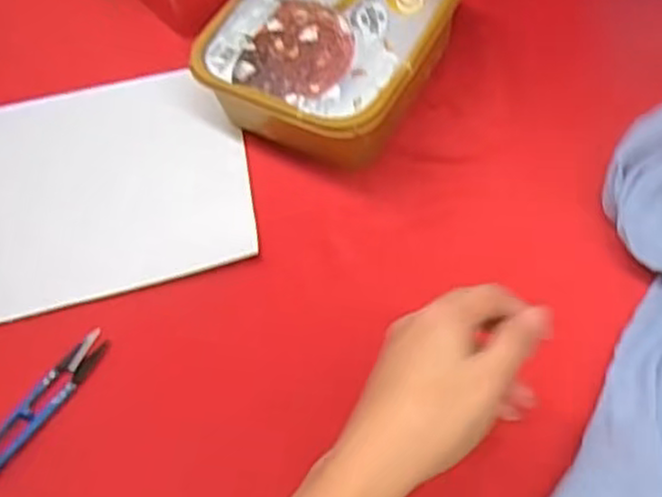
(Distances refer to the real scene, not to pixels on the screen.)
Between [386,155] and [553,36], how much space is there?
19.9 cm

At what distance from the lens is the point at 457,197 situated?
564mm

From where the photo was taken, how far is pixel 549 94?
1.950 feet

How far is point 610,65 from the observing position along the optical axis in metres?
0.599

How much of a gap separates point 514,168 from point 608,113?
101 mm

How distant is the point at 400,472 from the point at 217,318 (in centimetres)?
24.8

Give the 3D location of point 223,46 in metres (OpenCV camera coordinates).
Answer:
(-0.080, -0.158, 0.562)

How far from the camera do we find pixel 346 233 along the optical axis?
554mm

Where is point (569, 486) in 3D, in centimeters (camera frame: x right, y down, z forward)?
(13.8, 13.4, 41.2)

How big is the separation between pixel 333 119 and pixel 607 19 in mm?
289

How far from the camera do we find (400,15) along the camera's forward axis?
0.552m

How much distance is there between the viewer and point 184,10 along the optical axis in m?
0.638

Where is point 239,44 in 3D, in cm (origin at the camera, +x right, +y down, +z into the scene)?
(-6.8, -16.0, 56.2)

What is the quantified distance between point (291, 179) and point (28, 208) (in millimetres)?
202

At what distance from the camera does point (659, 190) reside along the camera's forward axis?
0.473 meters

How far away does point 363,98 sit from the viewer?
521 millimetres

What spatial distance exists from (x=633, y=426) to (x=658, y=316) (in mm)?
86

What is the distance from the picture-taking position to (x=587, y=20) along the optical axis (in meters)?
0.617
